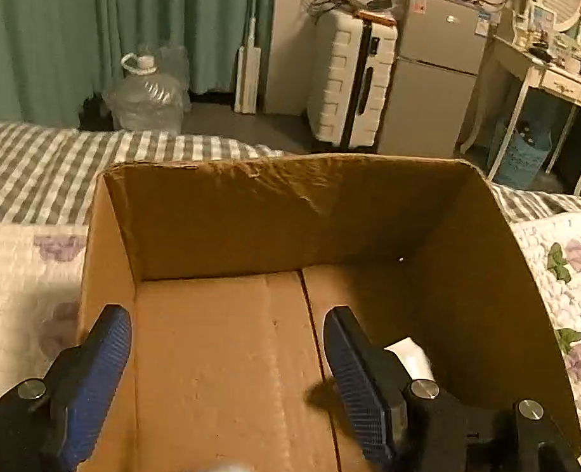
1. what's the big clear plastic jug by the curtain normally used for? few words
storing water or other liquids
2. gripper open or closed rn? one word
open
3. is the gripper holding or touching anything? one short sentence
The gripper doesn't appear to be holding anything.
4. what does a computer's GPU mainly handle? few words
graphics and parallel computation
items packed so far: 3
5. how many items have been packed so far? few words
3 items
6. distance camera the spot at pixel <130, 144>
Answer in cm. A rough figure will do. Format: JSON
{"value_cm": 35}
